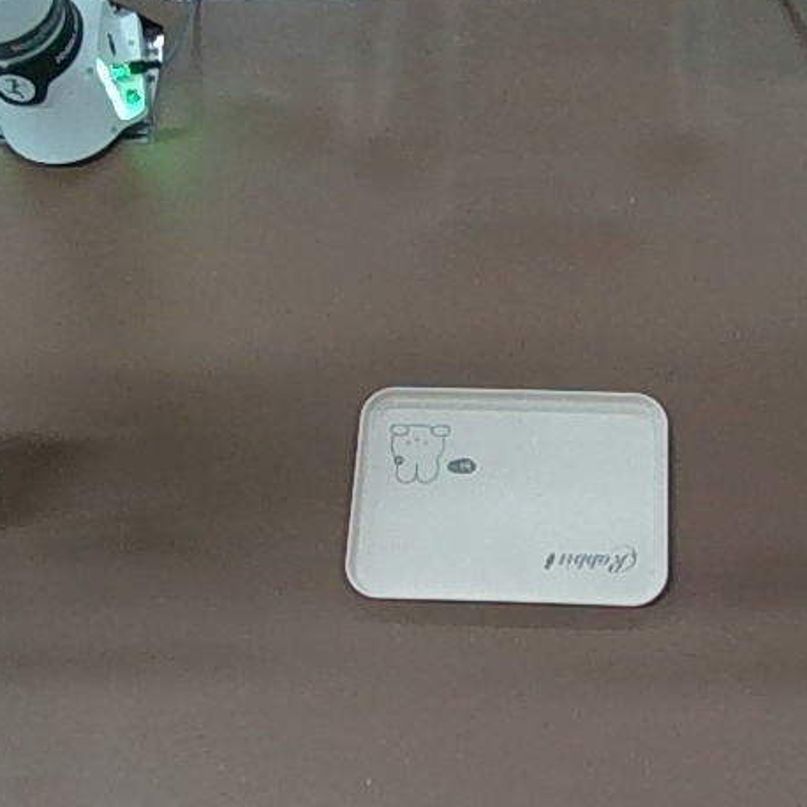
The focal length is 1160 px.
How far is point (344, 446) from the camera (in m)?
1.15
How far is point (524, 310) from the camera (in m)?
1.21
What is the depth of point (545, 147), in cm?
127.6
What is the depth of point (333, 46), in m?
1.34
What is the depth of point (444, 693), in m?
1.07
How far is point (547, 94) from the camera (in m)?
1.29
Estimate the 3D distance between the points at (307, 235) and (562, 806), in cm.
65.4
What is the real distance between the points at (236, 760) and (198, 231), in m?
0.57
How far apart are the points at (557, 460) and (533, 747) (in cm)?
28.1
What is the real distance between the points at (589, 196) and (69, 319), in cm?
56.4
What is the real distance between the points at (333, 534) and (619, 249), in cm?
42.6
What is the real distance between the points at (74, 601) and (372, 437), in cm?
32.5
